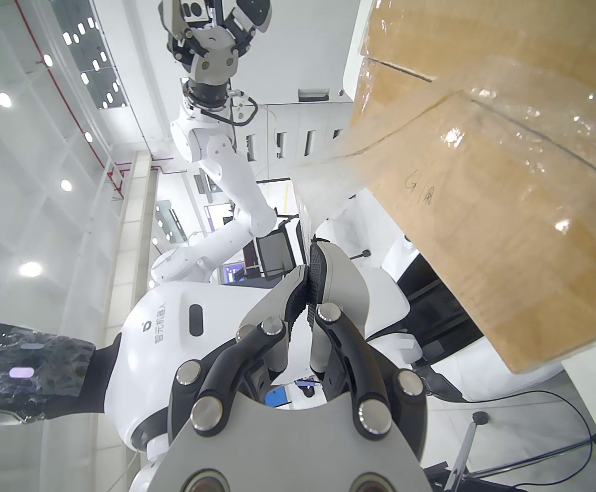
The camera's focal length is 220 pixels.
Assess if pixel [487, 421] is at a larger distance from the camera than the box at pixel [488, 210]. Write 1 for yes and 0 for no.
1
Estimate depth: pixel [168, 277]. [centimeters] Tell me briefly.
Looks like 56.2 centimetres.
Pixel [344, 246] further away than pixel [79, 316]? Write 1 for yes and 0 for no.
0
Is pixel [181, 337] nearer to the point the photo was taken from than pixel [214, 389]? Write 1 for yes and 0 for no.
0
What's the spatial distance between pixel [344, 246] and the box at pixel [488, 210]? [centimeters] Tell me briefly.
approx 182.2 centimetres
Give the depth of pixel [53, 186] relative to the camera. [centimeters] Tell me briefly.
Around 352.6 centimetres.
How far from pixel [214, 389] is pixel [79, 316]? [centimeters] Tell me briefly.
Estimated: 541.1 centimetres.
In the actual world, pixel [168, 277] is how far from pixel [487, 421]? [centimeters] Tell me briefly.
About 128.9 centimetres apart.
